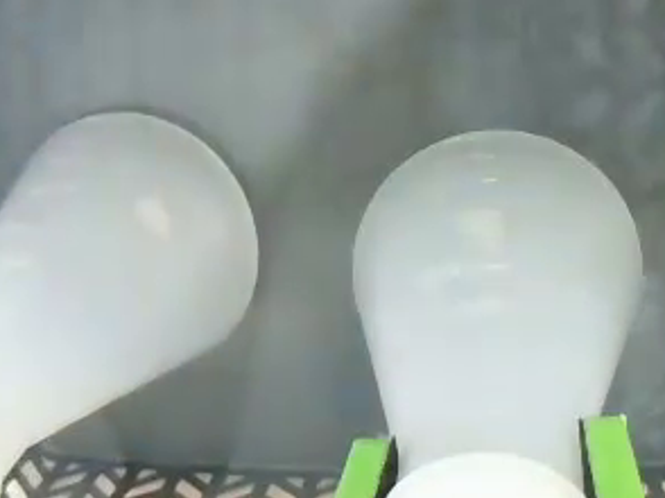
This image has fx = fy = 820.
The z-distance from the camera to point (125, 245) is 21.1 cm.
From the lens, the translucent white conical flask at (498, 265) is about 17.8 cm away.
The range from the camera to point (582, 107) is 22.8 cm.
Point (369, 392) appears at a camera distance of 27.6 cm.
